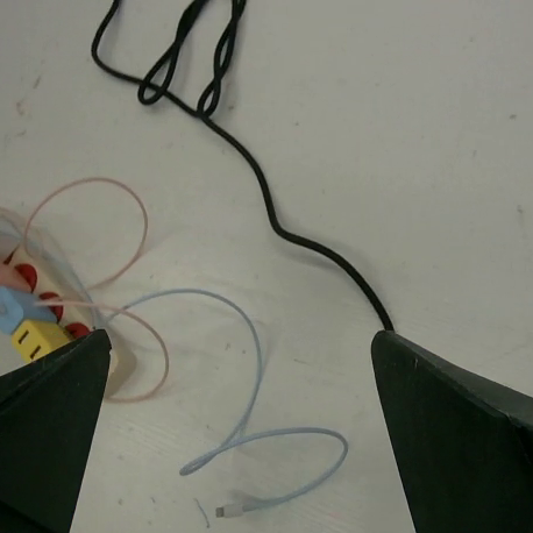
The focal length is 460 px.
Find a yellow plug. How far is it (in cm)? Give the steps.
Pixel: (37, 338)
Opposite edges: (16, 348), (58, 324)
Apparent span = sqrt((58 - 16)^2 + (348 - 324)^2) = 48 px
Real span: about 3.9 cm
Distance from the camera = focal length * real span / apparent span = 460 * 3.9 / 48 = 37.4 cm
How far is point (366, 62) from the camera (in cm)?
41.5
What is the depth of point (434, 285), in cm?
35.4
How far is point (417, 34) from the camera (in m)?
0.407
